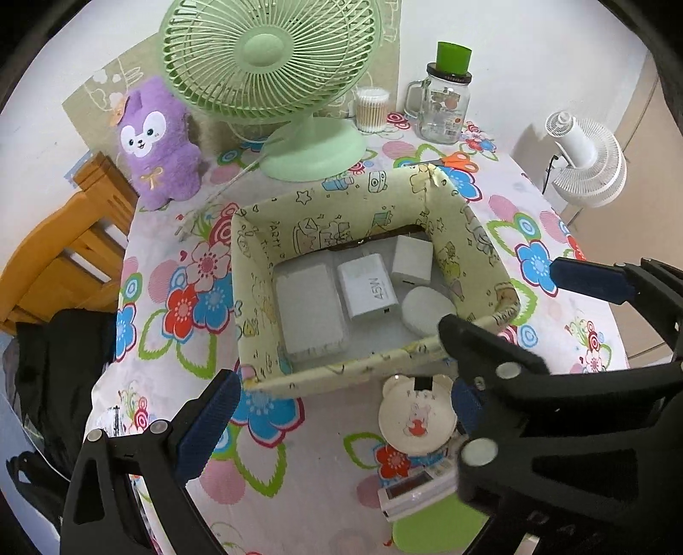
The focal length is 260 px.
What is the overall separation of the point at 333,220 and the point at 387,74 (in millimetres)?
373

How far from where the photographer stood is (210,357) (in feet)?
0.827

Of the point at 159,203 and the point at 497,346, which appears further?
the point at 159,203

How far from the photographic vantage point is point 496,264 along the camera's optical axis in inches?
6.73

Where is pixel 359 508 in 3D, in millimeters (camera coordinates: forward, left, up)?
(187, -15, -197)

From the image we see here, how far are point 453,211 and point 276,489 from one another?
306 millimetres

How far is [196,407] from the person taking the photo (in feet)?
0.258

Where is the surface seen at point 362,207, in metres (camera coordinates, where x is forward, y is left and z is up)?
(0.234, -0.017, 0.084)

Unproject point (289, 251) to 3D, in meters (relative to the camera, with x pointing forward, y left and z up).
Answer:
(0.259, 0.055, 0.048)

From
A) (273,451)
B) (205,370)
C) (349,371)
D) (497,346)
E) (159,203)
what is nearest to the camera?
(497,346)

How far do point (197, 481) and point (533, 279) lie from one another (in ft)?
1.506

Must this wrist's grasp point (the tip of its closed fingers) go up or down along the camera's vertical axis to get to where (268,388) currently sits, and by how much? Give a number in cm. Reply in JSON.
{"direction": "down", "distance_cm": 1.9}

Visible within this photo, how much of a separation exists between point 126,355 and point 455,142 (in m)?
0.610

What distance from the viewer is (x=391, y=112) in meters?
0.423

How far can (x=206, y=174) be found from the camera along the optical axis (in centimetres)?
37.6

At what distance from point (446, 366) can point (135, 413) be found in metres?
0.367

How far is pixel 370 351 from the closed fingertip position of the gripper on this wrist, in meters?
0.114

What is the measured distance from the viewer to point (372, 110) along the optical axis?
0.352 metres

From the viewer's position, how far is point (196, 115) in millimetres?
314

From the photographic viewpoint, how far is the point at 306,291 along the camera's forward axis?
23.4 cm

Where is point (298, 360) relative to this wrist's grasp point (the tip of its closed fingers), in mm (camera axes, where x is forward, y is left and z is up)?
(87, 39, -19)

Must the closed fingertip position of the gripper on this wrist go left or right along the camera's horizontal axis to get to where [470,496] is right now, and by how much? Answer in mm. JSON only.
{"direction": "right", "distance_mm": 29}

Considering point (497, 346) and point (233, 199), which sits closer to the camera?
point (497, 346)

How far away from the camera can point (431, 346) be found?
0.150m

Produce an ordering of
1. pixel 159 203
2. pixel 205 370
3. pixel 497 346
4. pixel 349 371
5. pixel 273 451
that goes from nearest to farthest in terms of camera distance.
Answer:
1. pixel 497 346
2. pixel 349 371
3. pixel 273 451
4. pixel 205 370
5. pixel 159 203

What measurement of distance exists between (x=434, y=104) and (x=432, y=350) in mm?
377
